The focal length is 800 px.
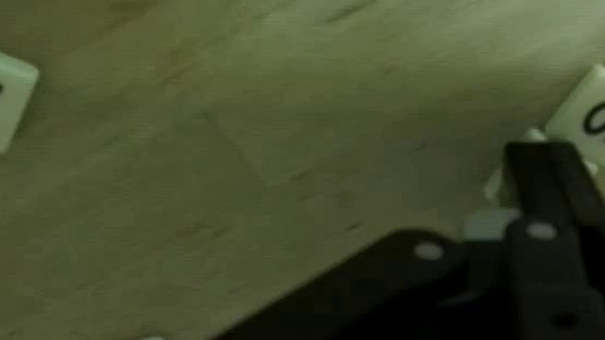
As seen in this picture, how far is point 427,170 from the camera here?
0.556 ft

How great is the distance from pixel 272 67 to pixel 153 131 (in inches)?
1.04

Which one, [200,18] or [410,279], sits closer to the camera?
[410,279]

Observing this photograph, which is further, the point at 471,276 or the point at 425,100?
the point at 425,100

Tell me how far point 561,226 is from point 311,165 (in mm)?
57

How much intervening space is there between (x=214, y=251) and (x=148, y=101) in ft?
0.128

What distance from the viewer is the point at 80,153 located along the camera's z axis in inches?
6.35

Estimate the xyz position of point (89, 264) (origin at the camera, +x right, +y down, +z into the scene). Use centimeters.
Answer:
(-4.4, 2.0, 17.8)

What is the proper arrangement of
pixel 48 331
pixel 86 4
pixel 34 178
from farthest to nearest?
pixel 48 331 > pixel 34 178 > pixel 86 4

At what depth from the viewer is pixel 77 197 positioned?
0.167 m

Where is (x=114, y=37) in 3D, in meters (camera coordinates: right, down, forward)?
(-0.033, -0.024, 0.147)

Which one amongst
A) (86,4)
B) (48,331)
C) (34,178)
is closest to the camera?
(86,4)

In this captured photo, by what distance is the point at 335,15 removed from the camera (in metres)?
0.148

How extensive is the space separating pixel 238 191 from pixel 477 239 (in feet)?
0.181

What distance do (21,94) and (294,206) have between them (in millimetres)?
58

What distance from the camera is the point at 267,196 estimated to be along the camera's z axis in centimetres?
17.1

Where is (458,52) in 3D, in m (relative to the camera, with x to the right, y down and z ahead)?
(0.030, -0.023, 0.153)

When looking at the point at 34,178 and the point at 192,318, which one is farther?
the point at 192,318

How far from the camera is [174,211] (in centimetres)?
17.1

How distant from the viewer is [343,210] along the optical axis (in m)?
0.174

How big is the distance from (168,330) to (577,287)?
112mm

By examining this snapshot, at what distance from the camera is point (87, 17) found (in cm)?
14.5

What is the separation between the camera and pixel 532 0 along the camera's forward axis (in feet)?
0.486
